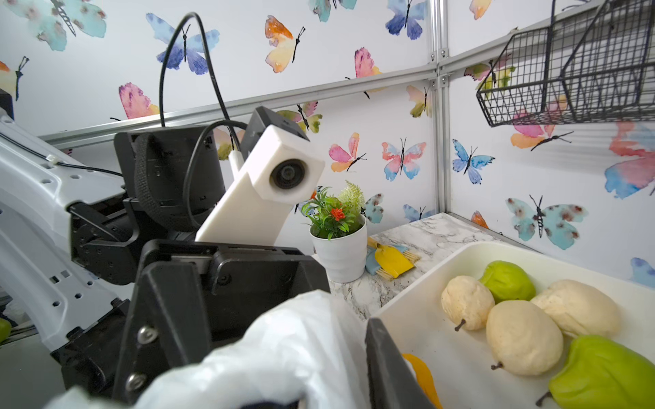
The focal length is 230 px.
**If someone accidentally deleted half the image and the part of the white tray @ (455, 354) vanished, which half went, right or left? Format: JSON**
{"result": "right"}

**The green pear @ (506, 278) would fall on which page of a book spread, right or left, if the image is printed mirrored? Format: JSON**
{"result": "left"}

